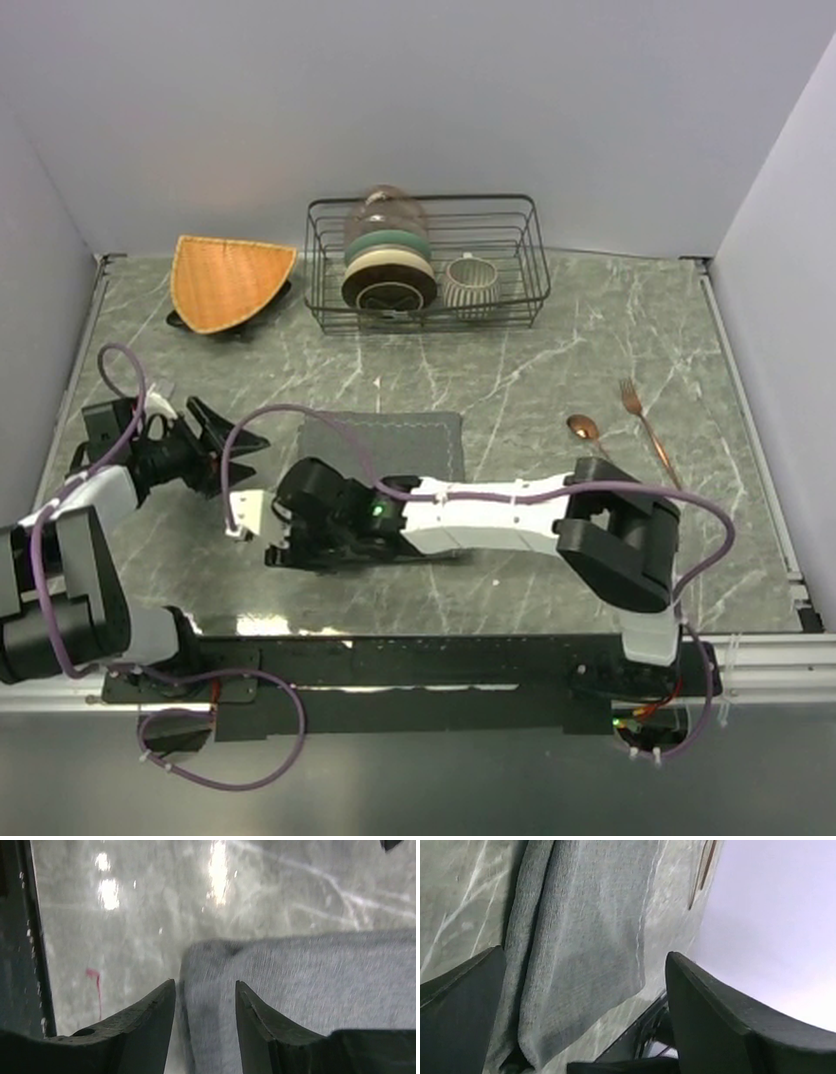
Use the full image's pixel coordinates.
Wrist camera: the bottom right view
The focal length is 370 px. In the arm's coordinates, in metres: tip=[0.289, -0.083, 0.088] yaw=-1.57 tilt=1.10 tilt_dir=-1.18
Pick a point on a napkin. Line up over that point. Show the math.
Napkin: at (590, 872)
Where the gripper would land: (444, 907)
Offset right in the picture ~ 0.129 m
Offset up in the picture ~ -0.031 m, after correcting for the viewing angle (in raw pixels, the point is above the landing spot)
Picture right, in the arm's axes = (cos(yaw), sin(yaw)) = (cos(-1.57), sin(-1.57)) = (0.001, -1.000)
Picture up, in the arm's axes = (-sin(yaw), cos(yaw)) = (1.000, 0.001)
Move = offset right * picture right + offset up * picture up = 0.129 * (0.001, -1.000) + (-0.031) * (1.000, 0.001) = (-0.031, -0.129) m
Goal = tip + move = (0.289, -0.083) + (-0.031, -0.129) = (0.258, -0.212) m
Length of the move = sqrt((-0.031)**2 + (-0.129)**2) = 0.133 m
Lined up to begin with (within 0.02 m)? 0.133 >= 0.02, so no
